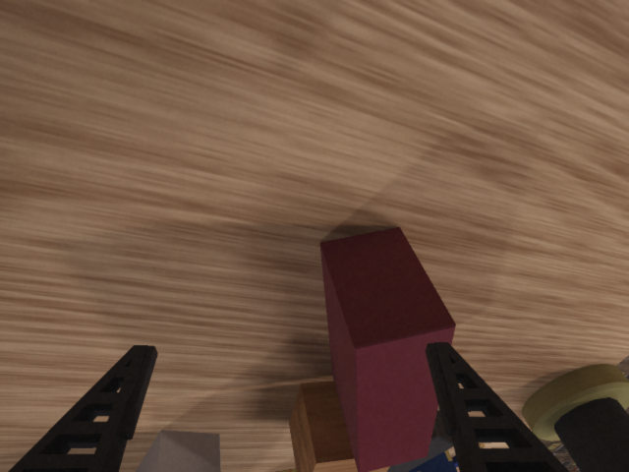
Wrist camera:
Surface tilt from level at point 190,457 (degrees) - 90°
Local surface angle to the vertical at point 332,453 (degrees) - 0°
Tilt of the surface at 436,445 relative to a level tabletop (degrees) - 0°
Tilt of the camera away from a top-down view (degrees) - 41°
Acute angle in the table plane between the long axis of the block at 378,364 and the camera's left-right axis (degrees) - 85°
